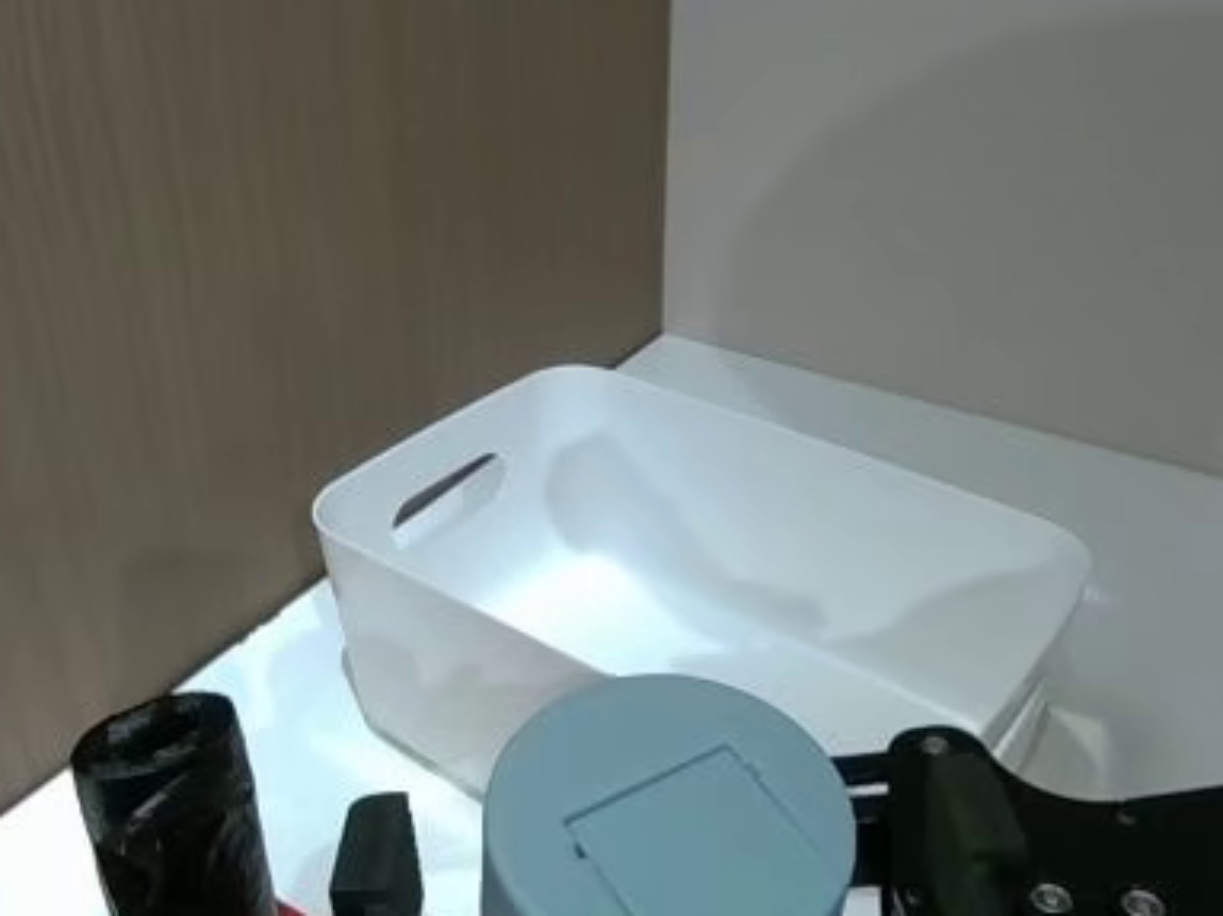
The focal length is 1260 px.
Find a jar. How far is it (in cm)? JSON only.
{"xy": [668, 834], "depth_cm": 17.0}
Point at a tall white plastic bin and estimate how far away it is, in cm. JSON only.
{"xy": [592, 525], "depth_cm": 70.2}
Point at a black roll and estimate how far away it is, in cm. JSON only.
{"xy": [164, 780], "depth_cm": 34.6}
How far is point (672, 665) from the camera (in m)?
0.638
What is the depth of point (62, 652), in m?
0.556
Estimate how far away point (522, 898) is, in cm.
16.4
